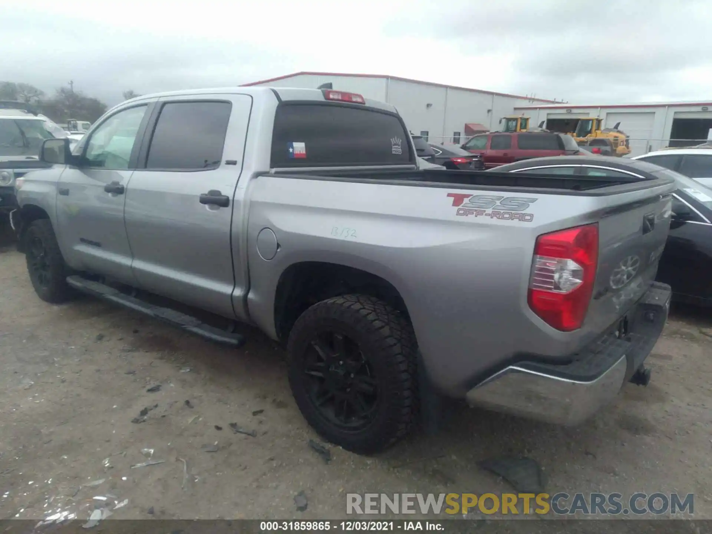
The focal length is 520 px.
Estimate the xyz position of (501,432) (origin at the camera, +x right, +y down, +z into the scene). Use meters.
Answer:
(0.88, 1.00, 3.15)

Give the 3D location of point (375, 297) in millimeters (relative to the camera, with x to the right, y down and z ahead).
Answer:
(105, 164, 2779)

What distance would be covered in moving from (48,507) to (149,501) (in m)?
0.47

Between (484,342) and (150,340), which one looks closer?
(484,342)

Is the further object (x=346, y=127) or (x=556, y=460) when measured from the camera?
(x=346, y=127)

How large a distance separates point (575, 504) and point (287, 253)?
6.34 ft

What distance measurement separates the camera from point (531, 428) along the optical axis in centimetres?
320

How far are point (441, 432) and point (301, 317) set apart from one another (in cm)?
110

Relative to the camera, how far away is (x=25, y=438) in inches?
120

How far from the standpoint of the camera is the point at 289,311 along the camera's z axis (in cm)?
316

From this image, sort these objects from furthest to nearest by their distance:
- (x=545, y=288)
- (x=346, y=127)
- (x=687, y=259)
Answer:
(x=687, y=259) → (x=346, y=127) → (x=545, y=288)

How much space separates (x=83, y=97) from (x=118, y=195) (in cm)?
3264

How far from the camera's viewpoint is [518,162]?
5707 mm

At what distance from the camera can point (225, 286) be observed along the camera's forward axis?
328 cm

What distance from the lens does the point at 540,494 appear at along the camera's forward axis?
264cm

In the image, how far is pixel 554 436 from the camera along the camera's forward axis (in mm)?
3127

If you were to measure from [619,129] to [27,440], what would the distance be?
1469 inches

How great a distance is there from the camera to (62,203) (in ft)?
14.8

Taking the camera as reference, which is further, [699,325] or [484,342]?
[699,325]

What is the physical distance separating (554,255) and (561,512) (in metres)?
1.34

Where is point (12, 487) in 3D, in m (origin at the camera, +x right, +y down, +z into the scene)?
(-1.73, 1.11, 2.64)

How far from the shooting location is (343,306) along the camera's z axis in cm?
267

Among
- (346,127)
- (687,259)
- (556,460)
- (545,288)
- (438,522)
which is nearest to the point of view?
(545,288)
